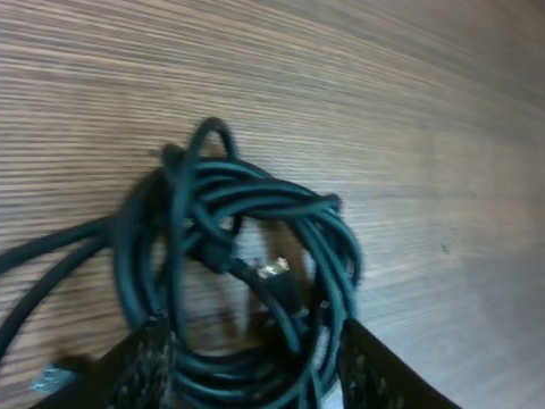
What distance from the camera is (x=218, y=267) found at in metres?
0.14

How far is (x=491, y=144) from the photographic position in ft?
1.05

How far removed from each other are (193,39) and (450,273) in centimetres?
22.6

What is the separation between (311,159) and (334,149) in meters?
0.02

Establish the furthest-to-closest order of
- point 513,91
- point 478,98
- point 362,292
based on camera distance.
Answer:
point 513,91 > point 478,98 > point 362,292

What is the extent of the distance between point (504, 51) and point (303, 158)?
0.946 ft

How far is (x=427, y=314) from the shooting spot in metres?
0.24

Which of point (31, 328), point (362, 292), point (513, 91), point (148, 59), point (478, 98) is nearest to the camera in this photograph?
point (31, 328)

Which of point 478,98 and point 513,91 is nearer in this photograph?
point 478,98

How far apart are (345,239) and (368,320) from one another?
0.228 ft

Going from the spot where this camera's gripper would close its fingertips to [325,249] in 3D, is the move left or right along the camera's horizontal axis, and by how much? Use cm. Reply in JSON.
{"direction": "right", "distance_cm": 2.8}

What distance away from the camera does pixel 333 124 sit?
0.680 ft

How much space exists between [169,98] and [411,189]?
167 mm

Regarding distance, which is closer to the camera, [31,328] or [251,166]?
[31,328]

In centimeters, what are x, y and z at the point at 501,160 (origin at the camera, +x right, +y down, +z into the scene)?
(20.1, -3.8, 32.9)

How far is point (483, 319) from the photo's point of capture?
286 mm

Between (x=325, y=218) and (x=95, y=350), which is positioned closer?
(x=95, y=350)

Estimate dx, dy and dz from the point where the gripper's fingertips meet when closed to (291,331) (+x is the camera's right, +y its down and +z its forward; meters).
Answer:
(0.012, 0.018, 0.057)

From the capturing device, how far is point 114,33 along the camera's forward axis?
0.459ft

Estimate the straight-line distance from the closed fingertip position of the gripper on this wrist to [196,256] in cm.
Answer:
5.7

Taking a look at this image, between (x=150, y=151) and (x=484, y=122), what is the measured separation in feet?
0.95

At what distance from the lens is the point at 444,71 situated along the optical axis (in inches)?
11.23

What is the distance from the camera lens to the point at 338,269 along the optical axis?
0.17 m

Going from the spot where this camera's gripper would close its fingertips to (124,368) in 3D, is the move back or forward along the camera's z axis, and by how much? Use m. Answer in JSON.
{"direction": "back", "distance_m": 0.032}

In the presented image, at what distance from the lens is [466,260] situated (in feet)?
0.92

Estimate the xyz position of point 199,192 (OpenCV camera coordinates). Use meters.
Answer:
(-0.027, -0.004, 0.137)

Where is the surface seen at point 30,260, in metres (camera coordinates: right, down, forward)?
(-0.079, 0.018, 0.117)
